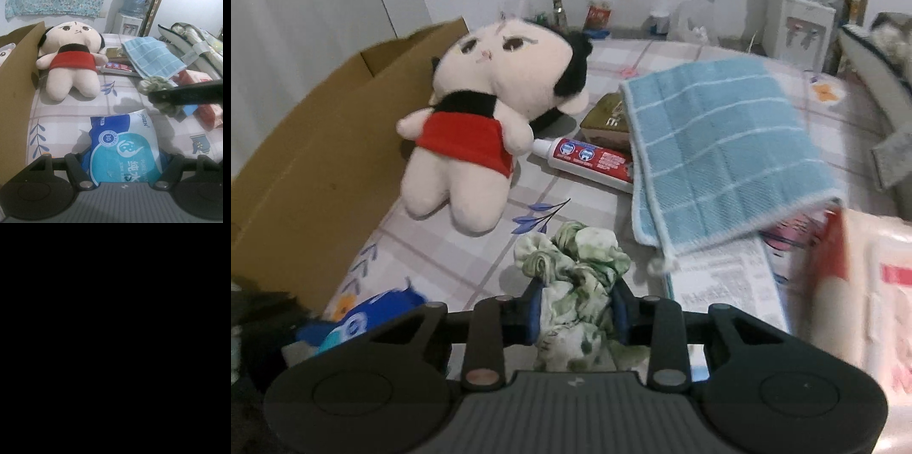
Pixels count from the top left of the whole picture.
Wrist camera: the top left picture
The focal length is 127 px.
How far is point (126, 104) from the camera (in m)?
0.251
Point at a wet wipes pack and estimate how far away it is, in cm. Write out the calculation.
Pixel: (123, 147)
Endpoints: (89, 152), (157, 145)
Size in the image = sqrt((157 - 89)**2 + (152 - 145)**2) = 68 px
Physical size ~ 6.7 cm
Depth = focal length * physical size / size in the image = 127 * 6.7 / 68 = 12.5 cm
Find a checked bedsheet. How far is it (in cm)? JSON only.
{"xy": [68, 111], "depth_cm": 20.7}
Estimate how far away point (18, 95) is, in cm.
13.8
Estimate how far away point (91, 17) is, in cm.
113.9
